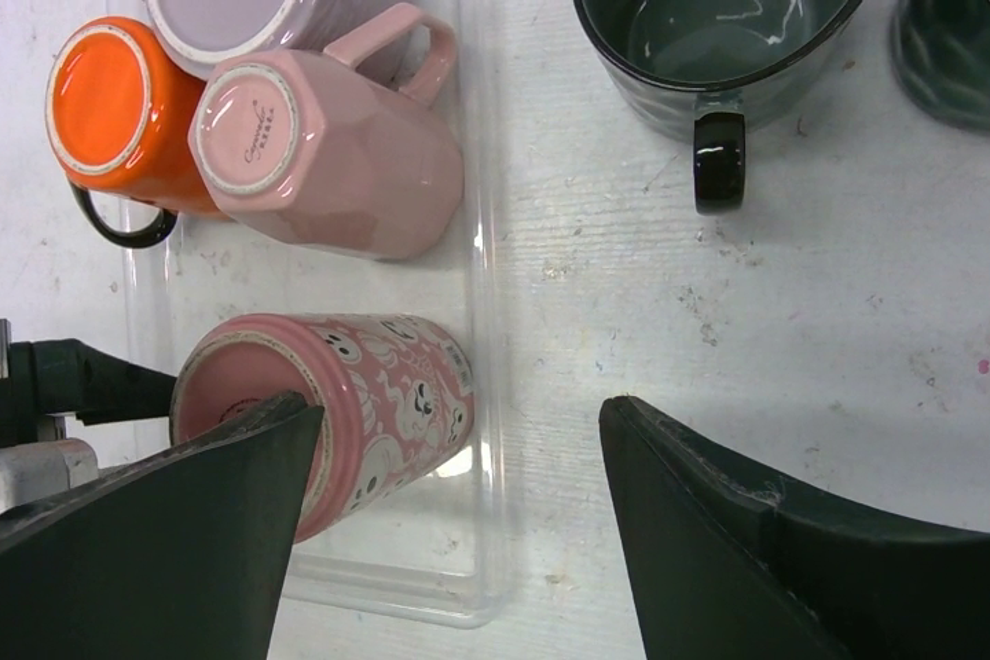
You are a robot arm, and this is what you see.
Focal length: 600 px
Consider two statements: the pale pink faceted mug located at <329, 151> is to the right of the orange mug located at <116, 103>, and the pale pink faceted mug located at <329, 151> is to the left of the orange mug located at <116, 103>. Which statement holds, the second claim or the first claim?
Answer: the first claim
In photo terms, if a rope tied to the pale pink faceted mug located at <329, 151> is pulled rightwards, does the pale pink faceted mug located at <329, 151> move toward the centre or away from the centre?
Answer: toward the centre
